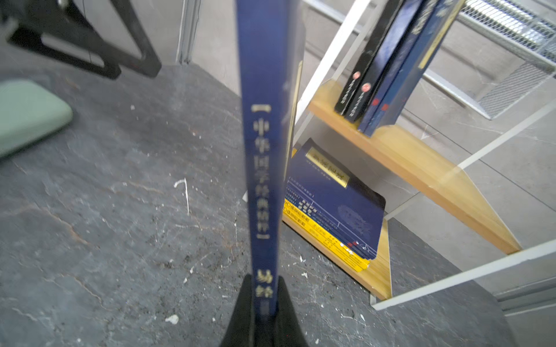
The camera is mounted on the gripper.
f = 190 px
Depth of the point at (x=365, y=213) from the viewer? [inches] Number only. 13.1
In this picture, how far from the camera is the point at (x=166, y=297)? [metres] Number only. 0.226
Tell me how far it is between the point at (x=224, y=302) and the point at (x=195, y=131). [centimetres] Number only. 32.9
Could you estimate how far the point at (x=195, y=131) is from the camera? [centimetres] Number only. 44.1
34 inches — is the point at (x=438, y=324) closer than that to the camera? Yes
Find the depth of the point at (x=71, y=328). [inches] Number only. 7.1
